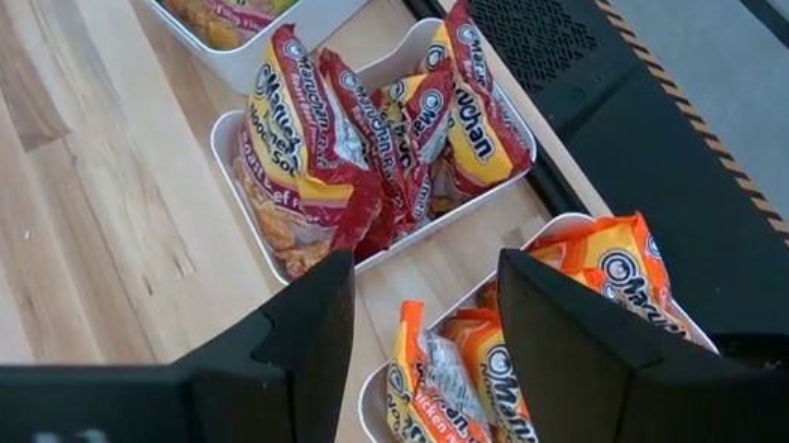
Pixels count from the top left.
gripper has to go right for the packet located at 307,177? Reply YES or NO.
NO.

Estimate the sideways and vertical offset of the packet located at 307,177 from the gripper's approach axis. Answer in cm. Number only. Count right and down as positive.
-5.3, 3.5

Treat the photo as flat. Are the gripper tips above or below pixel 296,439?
Above.

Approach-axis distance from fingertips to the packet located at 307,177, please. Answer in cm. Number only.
16.2

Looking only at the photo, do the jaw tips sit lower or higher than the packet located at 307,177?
Lower.

